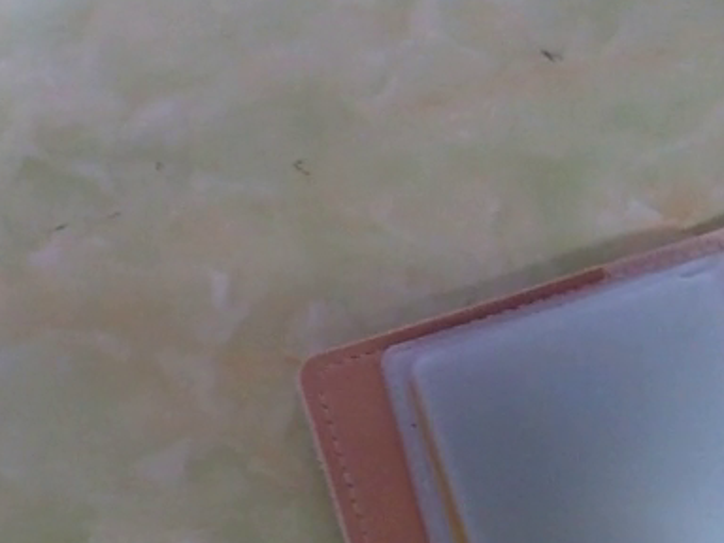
Input: Report the depth value at pixel column 349, row 191. Give it in cm.
Output: 14.8
Input: Report the depth value at pixel column 29, row 180. Give it in cm.
Output: 14.9
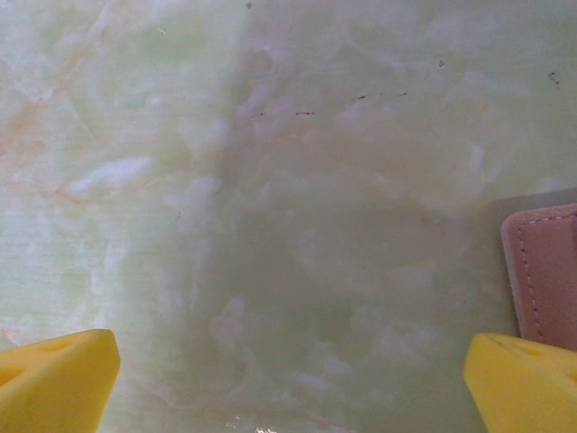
Input: Report the depth value at pixel column 130, row 71. Give it in cm.
Output: 11.7
Input: Report the depth value at pixel column 460, row 24. Give it in cm.
Output: 9.9
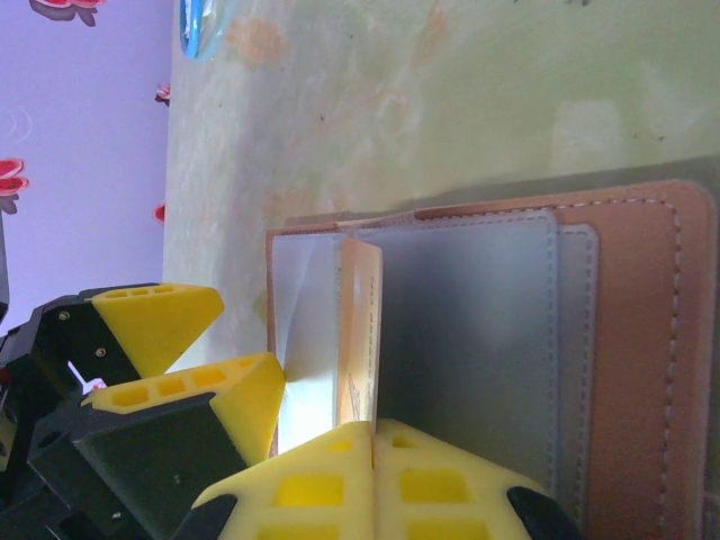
Input: Report the depth value at pixel column 152, row 315. Give it in cm.
Output: 23.0
Input: Report the depth value at pixel column 192, row 127. Give it in cm.
Output: 41.1
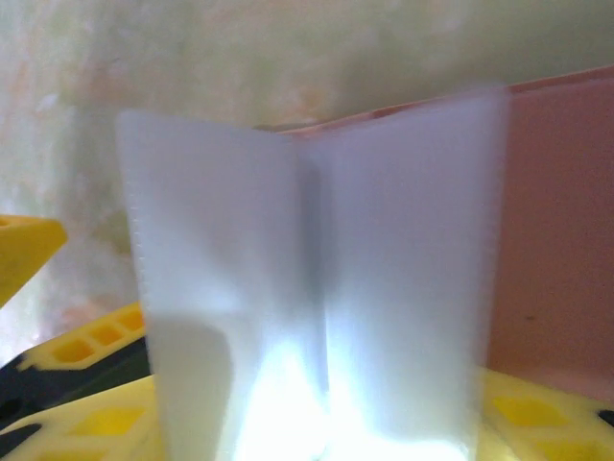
Input: Report the depth value at pixel column 356, row 106. Give it in cm.
Output: 11.2
Input: Report the depth value at pixel column 15, row 193. Give it in cm.
Output: 27.2
